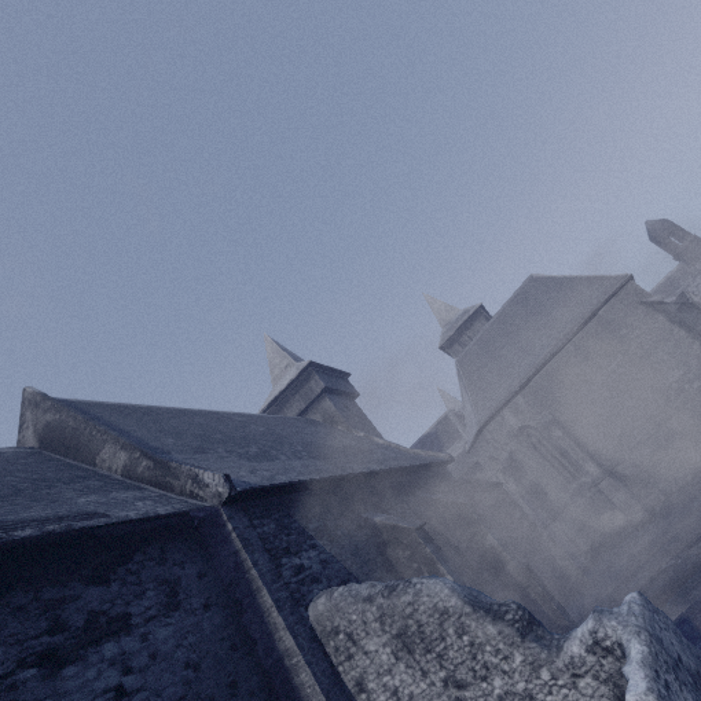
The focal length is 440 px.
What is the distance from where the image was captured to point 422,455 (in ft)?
64.3

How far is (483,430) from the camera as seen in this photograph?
22.6 meters

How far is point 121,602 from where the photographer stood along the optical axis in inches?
253

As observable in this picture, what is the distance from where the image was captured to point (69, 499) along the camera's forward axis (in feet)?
24.9

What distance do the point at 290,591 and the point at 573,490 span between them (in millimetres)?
16836

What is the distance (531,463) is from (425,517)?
957cm

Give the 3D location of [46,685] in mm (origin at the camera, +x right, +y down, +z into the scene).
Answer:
(-3402, 3783, 5188)

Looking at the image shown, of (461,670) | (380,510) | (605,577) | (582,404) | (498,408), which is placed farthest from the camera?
(498,408)

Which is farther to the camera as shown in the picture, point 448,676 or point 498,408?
point 498,408

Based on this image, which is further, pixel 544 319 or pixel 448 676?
pixel 544 319

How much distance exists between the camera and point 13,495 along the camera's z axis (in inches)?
293

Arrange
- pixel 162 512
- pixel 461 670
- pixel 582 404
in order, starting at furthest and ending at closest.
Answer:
pixel 582 404, pixel 162 512, pixel 461 670

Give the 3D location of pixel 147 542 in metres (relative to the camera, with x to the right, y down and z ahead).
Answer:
(-3.29, 3.16, 7.46)

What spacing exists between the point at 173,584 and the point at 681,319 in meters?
20.1

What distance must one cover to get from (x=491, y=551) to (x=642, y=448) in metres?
9.59

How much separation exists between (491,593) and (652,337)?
12957 millimetres

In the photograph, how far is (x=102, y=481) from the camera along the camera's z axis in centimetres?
909

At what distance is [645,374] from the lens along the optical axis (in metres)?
18.2

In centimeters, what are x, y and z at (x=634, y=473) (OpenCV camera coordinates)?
(1238, 538, 1810)

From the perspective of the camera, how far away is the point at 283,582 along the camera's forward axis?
7819mm

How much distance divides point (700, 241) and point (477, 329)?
727 inches

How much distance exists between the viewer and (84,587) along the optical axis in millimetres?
6276

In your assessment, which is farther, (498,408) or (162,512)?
(498,408)
